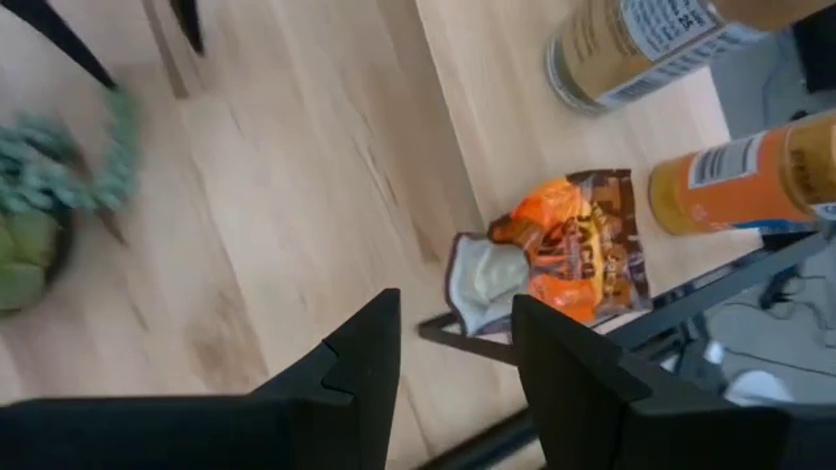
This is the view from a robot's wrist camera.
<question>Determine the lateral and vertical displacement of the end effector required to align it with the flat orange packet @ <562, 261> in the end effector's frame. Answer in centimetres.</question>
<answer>right 5cm; down 2cm</answer>
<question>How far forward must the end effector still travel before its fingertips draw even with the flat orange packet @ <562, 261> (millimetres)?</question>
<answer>82mm</answer>
